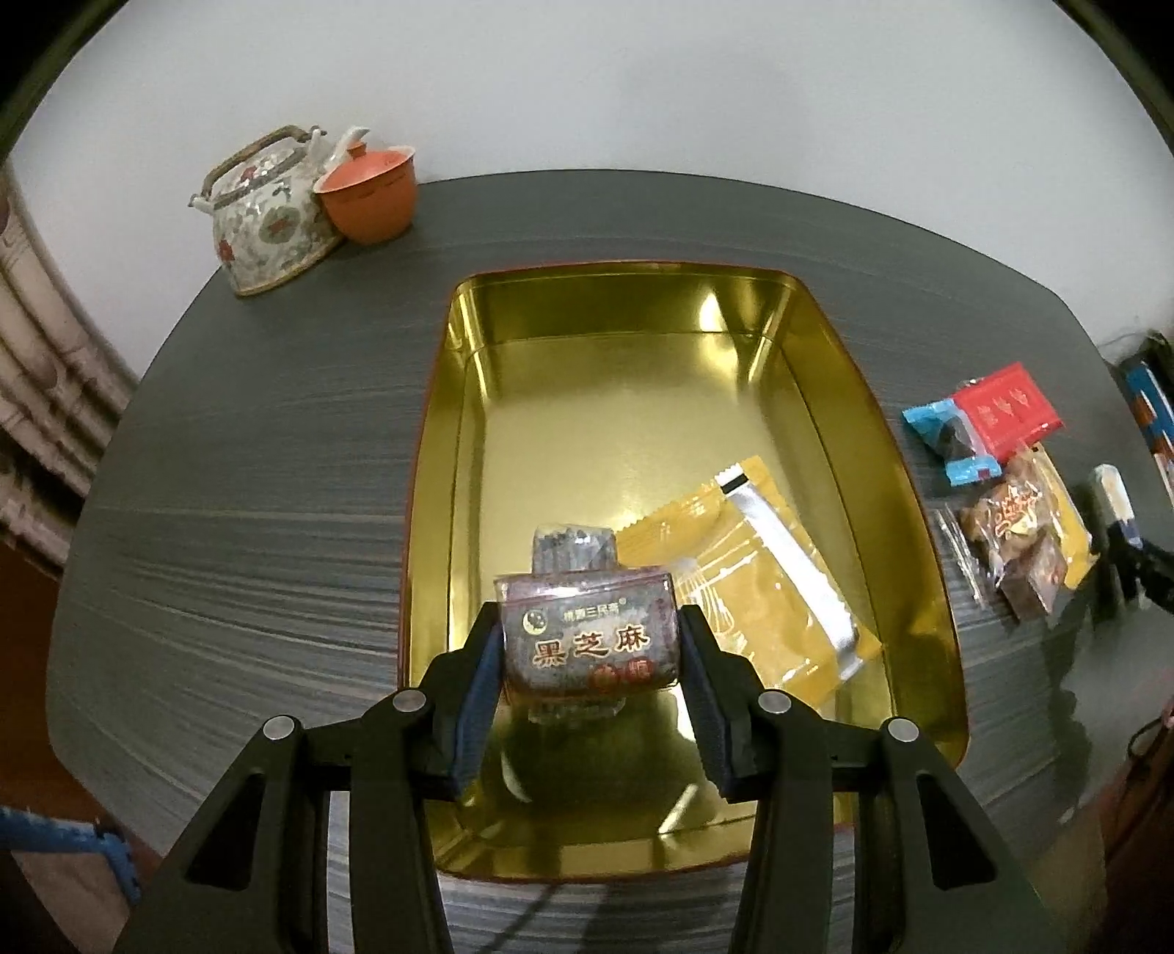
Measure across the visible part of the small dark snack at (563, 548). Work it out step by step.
True span ≈ 2.6 cm
Endpoints: (532, 551), (615, 545)
Span in the image = √((615 - 532)² + (551 - 545)²) = 83 px
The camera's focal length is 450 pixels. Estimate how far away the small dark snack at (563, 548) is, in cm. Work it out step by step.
Depth = focal length · true span / span in the image = 450 · 2.6 / 83 = 14.1 cm
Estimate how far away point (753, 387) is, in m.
0.222
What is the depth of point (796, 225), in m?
0.324
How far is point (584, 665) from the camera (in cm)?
10.4
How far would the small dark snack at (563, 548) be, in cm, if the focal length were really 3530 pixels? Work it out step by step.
Depth = focal length · true span / span in the image = 3530 · 2.6 / 83 = 110.6 cm
